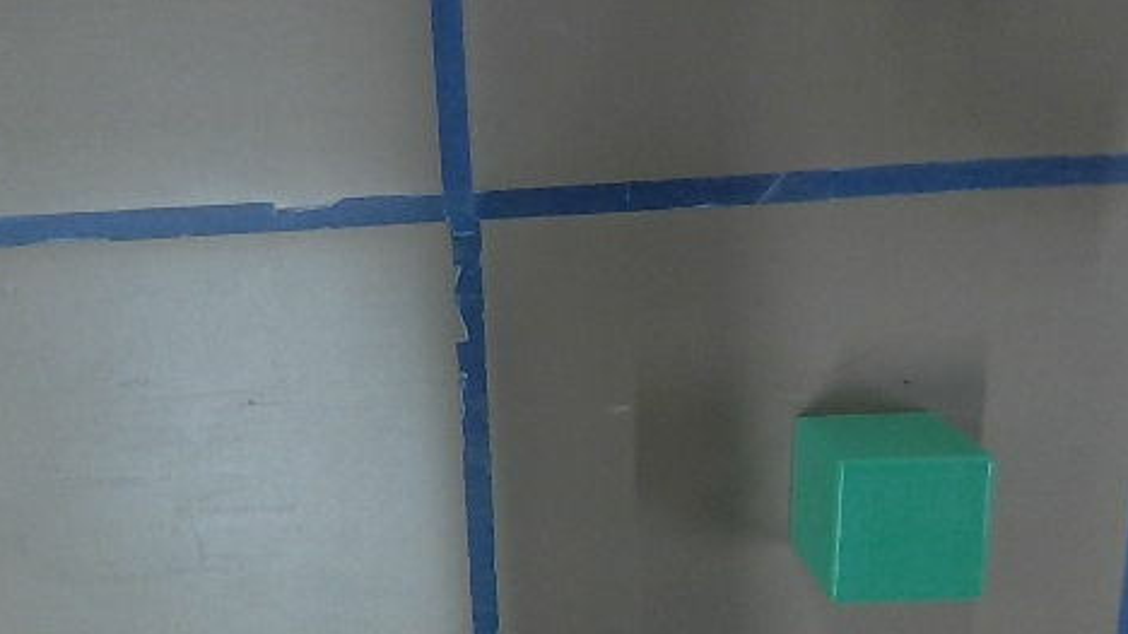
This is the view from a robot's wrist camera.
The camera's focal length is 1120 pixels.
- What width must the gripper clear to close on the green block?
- ~6 cm.
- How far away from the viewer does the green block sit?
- ~35 cm.
